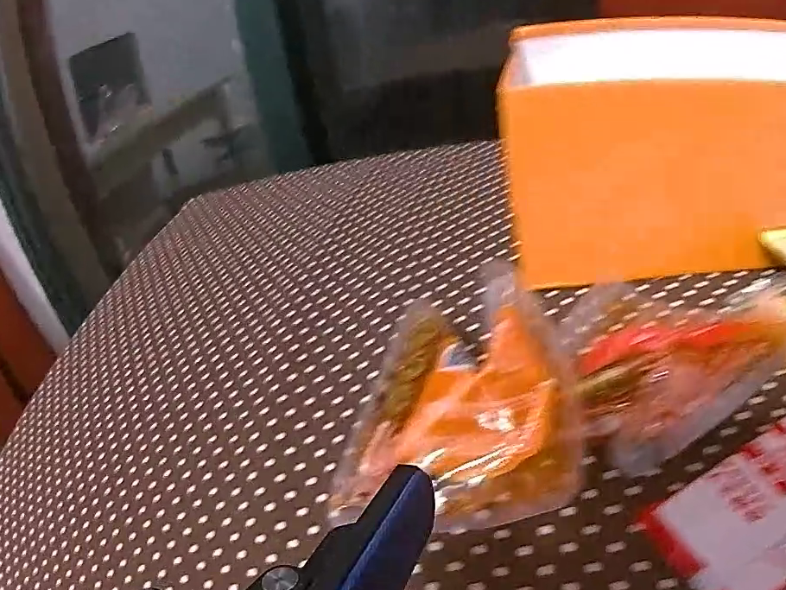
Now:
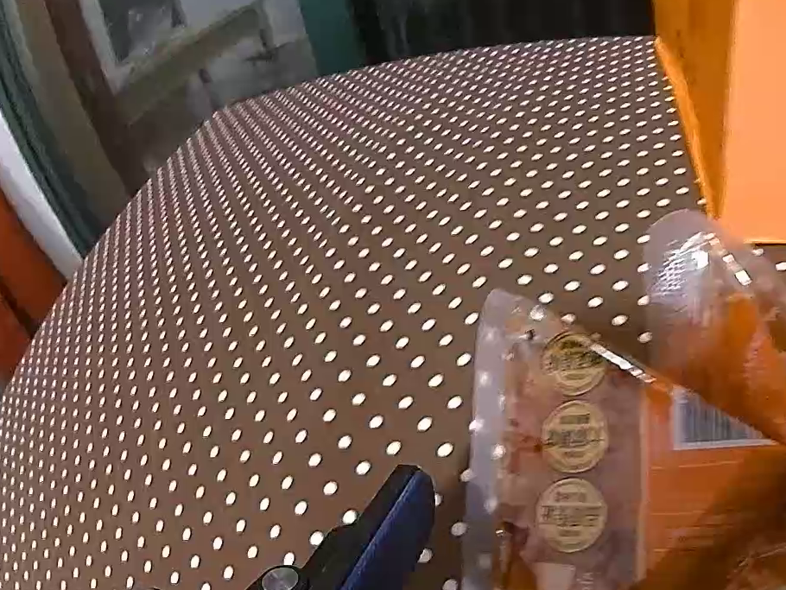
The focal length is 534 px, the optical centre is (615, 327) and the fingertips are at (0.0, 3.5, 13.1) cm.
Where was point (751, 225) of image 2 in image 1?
[538, 277]
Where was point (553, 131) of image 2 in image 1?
[446, 224]
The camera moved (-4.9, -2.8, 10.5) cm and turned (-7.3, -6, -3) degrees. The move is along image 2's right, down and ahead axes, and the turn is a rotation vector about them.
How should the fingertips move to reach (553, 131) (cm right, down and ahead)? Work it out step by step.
In image 1: (446, 224)
Lens distortion: too large to triangulate
Depth by eye ≈ 24.6 cm
Right of the camera ≈ -3.0 cm
Down from the camera ≈ -9.5 cm
From the fingertips = (right, down, depth) - fingertips = (-3.0, -9.5, 24.6) - (0.0, 3.5, 13.1) = (-3.0, -13.0, 11.5) cm
Between the fingers? no
